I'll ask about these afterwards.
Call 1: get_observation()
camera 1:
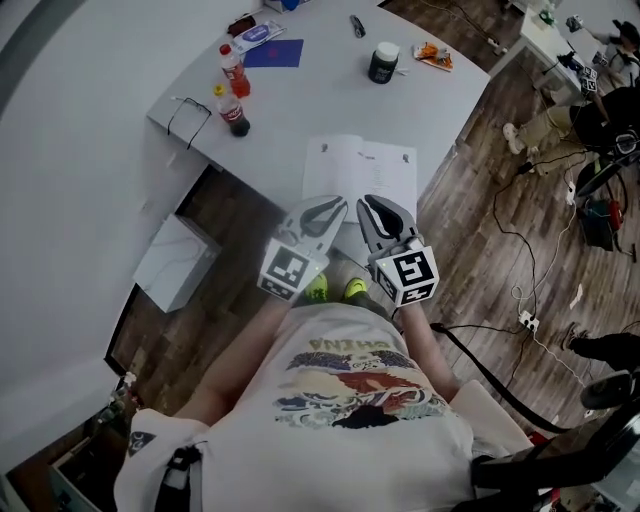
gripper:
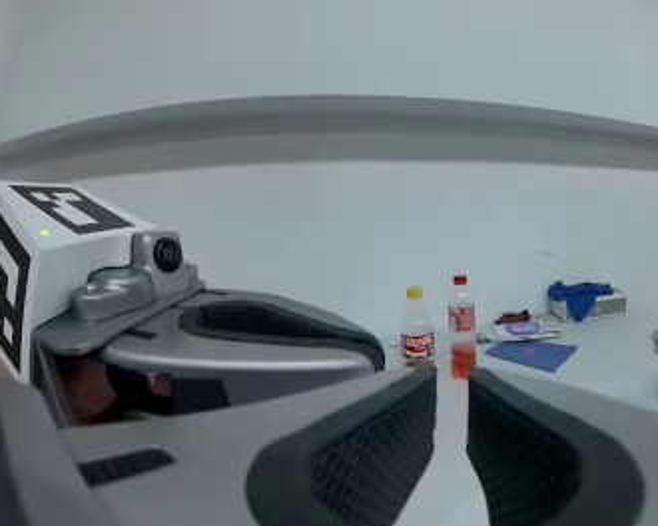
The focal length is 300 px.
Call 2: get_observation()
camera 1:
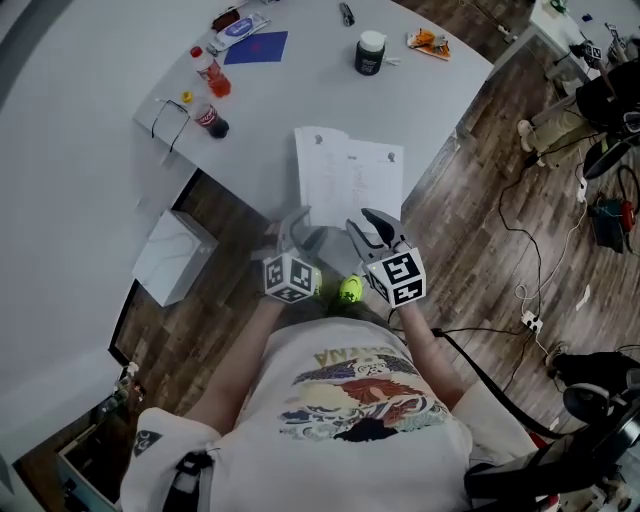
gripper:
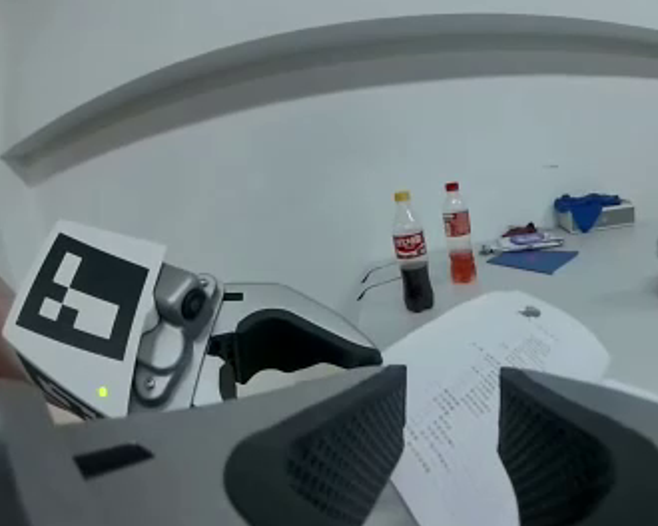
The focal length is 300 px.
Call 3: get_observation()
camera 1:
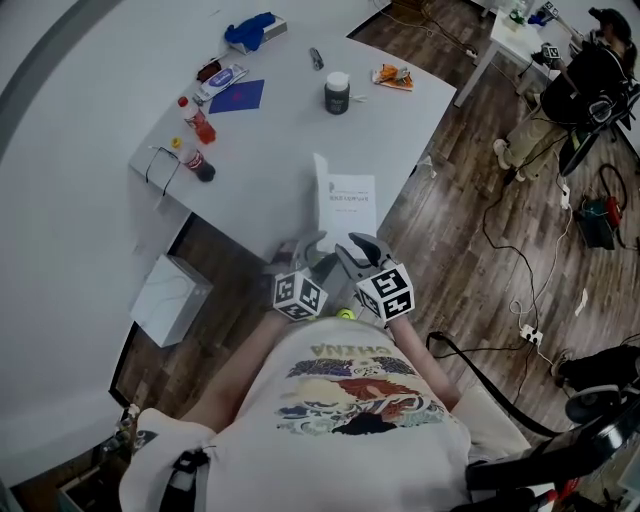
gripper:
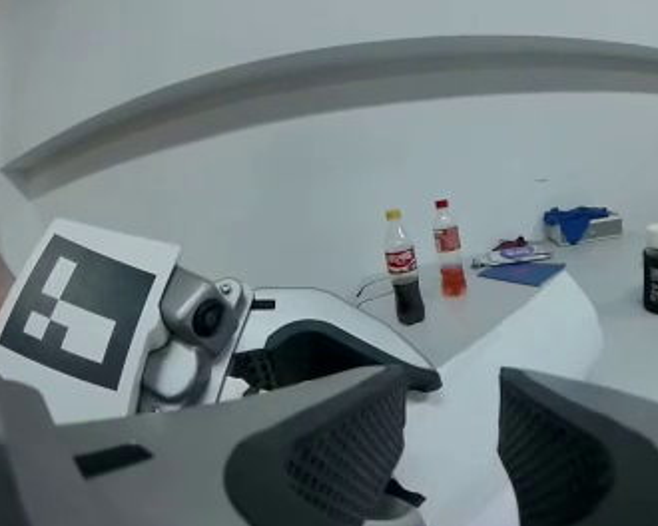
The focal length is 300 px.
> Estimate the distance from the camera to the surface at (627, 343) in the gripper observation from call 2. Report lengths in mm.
around 292 millimeters
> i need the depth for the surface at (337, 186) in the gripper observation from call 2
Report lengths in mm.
around 1033 millimeters
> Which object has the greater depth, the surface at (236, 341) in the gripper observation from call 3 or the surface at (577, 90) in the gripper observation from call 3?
the surface at (577, 90) in the gripper observation from call 3
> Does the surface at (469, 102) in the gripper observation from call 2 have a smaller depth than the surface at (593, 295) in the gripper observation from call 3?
no
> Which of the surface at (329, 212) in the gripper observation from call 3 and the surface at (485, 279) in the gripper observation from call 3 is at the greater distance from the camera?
the surface at (329, 212) in the gripper observation from call 3
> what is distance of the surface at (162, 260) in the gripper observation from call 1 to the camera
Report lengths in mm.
around 165 millimeters
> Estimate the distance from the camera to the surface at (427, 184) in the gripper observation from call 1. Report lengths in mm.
around 961 millimeters
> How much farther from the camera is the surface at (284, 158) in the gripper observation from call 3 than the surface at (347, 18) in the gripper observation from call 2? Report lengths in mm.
342 millimeters
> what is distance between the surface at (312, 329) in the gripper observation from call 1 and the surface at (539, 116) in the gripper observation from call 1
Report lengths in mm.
around 1122 millimeters
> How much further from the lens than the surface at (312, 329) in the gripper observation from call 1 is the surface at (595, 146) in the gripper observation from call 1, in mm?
around 712 millimeters
